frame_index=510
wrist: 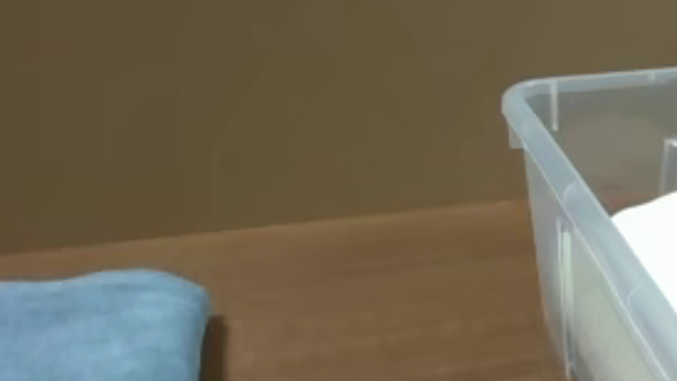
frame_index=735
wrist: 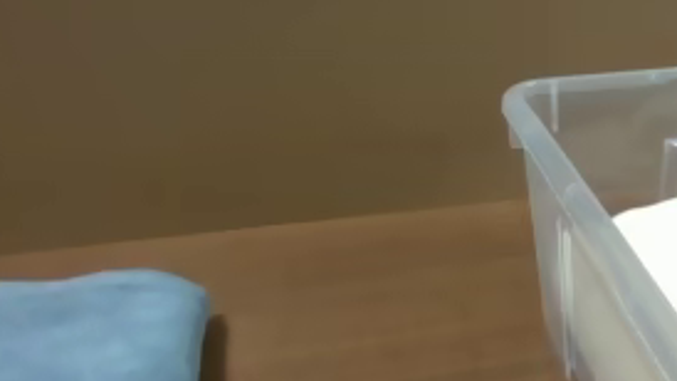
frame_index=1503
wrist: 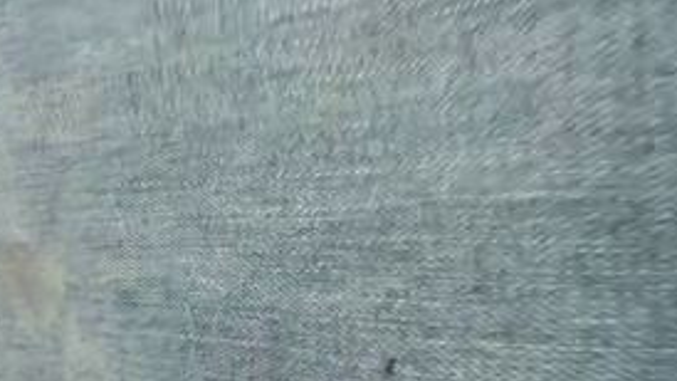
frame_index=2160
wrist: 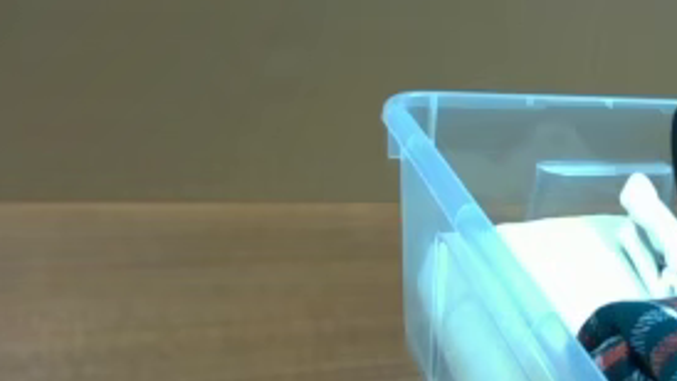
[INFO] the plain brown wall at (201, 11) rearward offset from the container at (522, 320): 329 mm
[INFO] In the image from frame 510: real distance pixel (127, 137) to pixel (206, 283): 125 mm
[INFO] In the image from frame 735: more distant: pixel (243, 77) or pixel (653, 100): pixel (243, 77)
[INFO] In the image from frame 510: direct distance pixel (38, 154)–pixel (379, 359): 310 mm
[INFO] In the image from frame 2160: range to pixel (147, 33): 577 mm
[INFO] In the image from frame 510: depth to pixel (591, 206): 293 mm
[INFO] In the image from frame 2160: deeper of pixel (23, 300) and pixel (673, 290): pixel (23, 300)
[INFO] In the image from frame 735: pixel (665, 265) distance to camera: 339 mm
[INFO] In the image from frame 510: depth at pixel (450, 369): 422 mm
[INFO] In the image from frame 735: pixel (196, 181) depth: 623 mm
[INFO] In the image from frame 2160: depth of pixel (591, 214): 459 mm
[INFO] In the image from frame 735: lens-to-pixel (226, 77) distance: 592 mm
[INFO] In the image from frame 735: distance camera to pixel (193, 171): 620 mm
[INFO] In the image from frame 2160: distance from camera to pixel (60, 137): 600 mm
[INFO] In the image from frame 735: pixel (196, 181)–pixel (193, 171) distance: 8 mm
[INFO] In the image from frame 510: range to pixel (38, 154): 618 mm
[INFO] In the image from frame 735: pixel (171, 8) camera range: 575 mm
